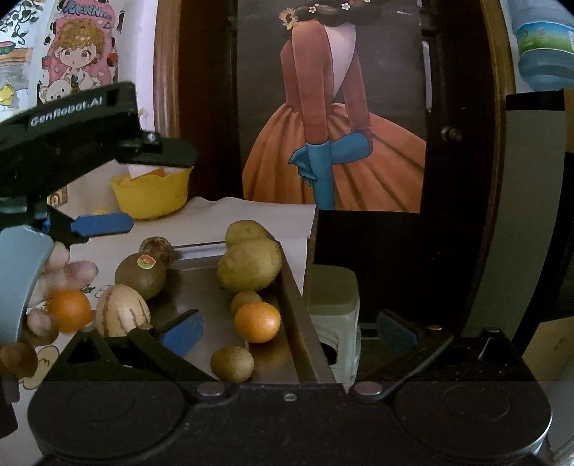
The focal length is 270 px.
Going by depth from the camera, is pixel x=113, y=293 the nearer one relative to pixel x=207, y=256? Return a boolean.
true
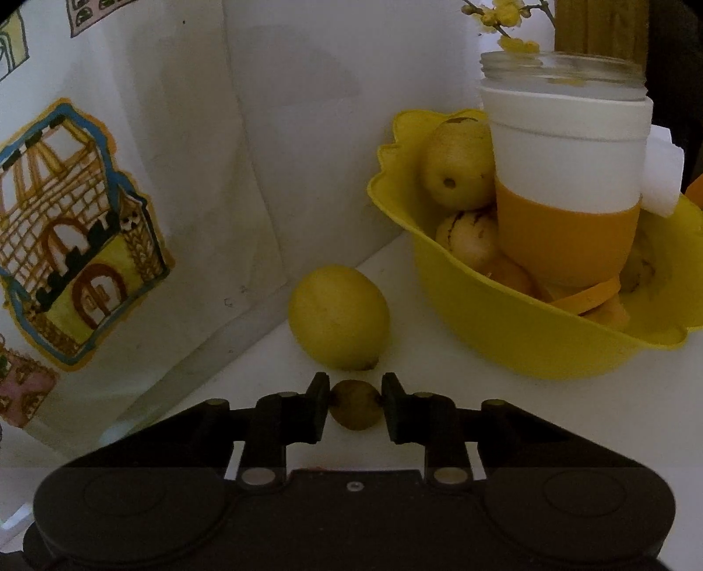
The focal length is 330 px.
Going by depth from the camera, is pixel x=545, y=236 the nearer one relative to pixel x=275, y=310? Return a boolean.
true
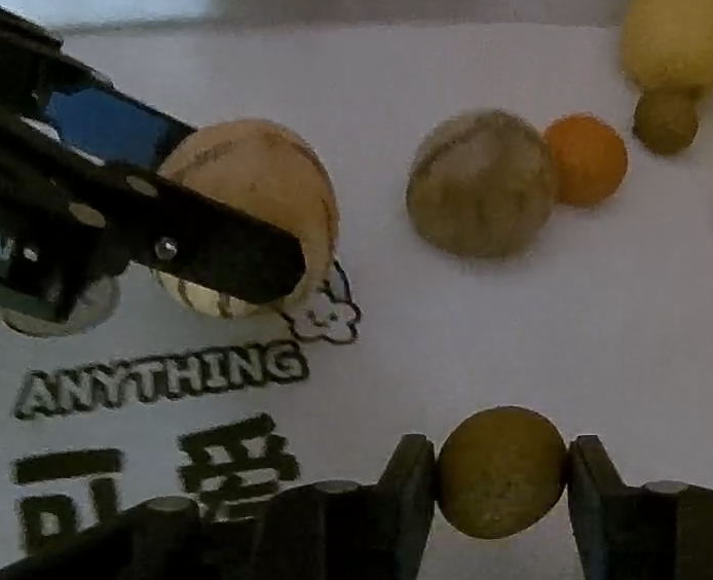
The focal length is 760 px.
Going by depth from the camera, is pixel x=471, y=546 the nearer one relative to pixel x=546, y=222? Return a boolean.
true
